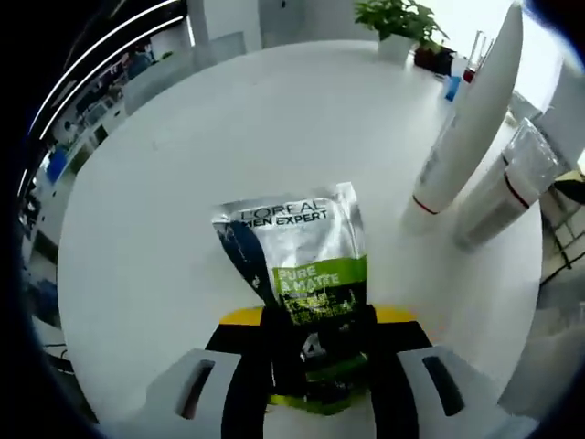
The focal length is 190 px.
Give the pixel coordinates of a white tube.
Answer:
(466, 119)

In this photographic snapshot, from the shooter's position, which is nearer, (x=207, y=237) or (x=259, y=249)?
(x=259, y=249)

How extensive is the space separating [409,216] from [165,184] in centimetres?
29.2

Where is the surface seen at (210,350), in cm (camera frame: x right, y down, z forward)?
(-4.4, 5.5, 6.2)

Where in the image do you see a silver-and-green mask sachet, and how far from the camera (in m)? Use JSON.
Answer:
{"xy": [297, 270], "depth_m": 0.121}

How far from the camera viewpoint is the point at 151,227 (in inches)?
6.66

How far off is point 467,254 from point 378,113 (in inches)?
9.46

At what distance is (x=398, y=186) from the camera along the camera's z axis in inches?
7.30

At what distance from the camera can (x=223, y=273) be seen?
0.146 meters

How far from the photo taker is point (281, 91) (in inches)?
12.03

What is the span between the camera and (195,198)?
185 mm

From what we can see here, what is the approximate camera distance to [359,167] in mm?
197

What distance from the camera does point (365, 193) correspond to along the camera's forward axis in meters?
0.181

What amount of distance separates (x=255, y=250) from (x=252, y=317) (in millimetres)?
49

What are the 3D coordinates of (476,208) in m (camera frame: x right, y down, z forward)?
(0.199, -0.019, 0.171)

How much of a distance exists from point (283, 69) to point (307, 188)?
17.32 inches

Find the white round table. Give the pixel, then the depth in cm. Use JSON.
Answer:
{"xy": [183, 165], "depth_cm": 21.5}

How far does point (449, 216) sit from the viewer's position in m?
0.167

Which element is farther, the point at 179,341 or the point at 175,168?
the point at 175,168
